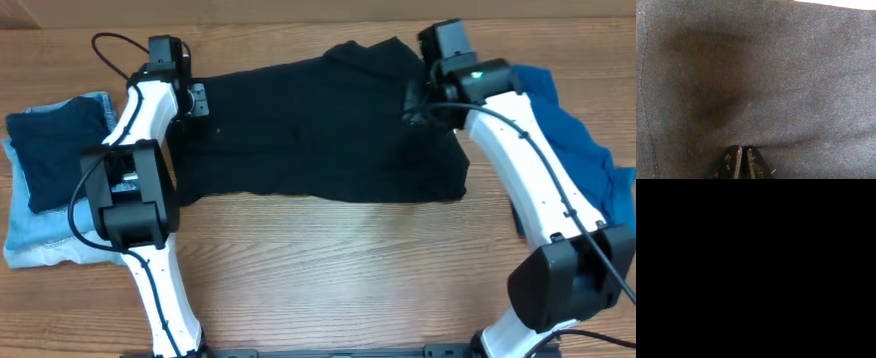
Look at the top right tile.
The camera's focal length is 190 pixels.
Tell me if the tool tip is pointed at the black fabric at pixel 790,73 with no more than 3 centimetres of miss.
No
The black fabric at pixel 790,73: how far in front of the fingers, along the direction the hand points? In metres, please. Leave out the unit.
0.024
